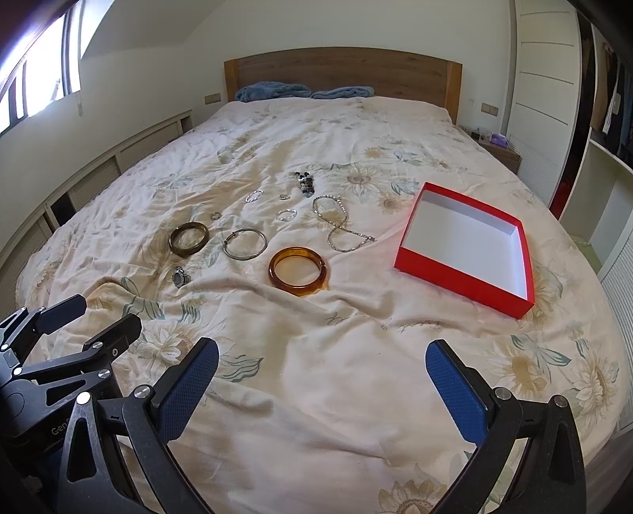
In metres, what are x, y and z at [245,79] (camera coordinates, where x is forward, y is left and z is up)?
(1.463, 0.621, 1.545)

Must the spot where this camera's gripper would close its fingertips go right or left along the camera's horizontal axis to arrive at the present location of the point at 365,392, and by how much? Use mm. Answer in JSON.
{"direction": "right", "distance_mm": 37}

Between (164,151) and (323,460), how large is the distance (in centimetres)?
132.7

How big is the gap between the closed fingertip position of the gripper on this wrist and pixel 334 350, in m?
0.115

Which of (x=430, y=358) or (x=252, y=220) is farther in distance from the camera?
(x=252, y=220)

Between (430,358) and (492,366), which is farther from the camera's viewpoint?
(492,366)

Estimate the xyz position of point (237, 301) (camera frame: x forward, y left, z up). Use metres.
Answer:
(0.270, 0.099, -0.037)

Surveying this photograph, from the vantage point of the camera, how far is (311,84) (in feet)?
4.801

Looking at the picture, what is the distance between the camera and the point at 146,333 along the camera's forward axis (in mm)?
233

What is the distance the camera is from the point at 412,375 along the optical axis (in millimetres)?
201

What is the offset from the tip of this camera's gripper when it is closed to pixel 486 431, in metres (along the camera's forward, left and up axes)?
(-0.079, -0.050, -0.013)

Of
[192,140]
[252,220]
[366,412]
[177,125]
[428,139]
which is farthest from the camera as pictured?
[177,125]

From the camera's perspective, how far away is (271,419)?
17.3cm

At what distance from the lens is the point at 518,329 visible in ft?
0.770

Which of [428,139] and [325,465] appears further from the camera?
[428,139]

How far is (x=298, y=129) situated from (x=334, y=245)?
71.1 cm

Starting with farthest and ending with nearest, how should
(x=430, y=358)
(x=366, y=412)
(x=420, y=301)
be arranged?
(x=420, y=301) > (x=366, y=412) > (x=430, y=358)

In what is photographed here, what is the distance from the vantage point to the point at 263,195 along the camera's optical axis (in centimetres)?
46.9

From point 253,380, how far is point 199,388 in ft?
0.432

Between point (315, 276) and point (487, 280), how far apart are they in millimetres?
250

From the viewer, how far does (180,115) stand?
1.615m

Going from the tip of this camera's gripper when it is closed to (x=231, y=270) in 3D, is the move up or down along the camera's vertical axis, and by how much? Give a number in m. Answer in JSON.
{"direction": "up", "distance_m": 0.035}

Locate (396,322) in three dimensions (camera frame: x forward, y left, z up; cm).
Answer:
(25.7, -8.2, -5.9)

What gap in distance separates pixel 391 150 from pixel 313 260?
0.522 m

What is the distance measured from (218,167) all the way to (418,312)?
2.038 ft

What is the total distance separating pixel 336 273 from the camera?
0.318 metres

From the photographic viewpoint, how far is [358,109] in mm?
1131
